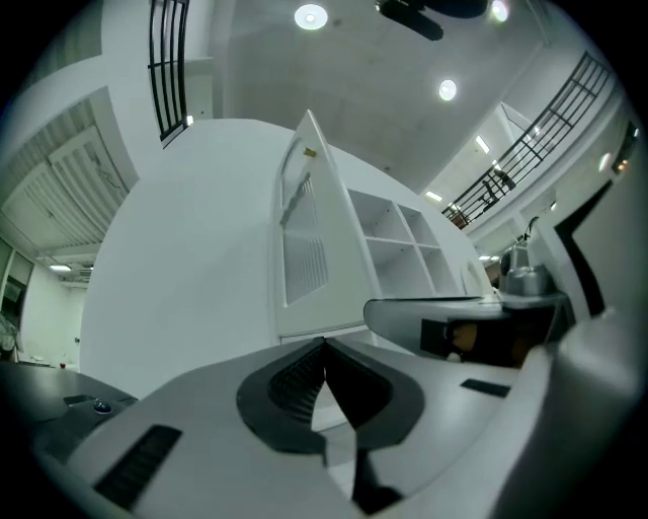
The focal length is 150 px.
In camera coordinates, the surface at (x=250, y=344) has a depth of 52.9 centimeters.
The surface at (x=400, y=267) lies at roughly 80.5 centimeters from the camera.
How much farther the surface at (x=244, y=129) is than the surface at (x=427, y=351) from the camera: 125.4 centimeters.
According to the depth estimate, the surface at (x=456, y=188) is 447.9 centimeters from the camera.
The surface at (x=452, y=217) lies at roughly 374.0 centimeters from the camera.
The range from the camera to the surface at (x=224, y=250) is 66.4 centimeters.
